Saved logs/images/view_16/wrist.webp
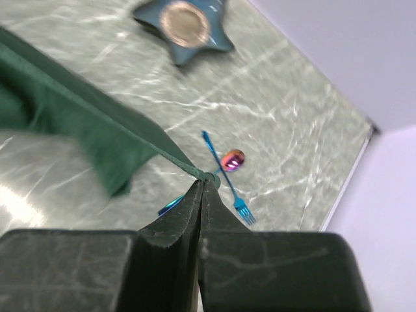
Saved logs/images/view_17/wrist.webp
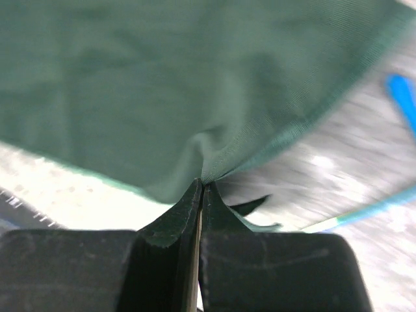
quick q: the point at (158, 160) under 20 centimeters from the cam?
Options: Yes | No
No
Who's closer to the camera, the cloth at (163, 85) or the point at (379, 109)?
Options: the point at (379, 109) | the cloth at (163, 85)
the point at (379, 109)
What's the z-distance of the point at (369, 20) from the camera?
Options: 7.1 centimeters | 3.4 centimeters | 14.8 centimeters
14.8 centimeters
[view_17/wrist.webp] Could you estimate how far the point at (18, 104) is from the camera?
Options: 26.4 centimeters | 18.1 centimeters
26.4 centimeters
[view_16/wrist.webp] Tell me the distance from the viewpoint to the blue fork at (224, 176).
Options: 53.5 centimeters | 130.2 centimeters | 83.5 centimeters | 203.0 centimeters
53.5 centimeters
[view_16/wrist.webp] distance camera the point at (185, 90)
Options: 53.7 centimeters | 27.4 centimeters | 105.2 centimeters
53.7 centimeters
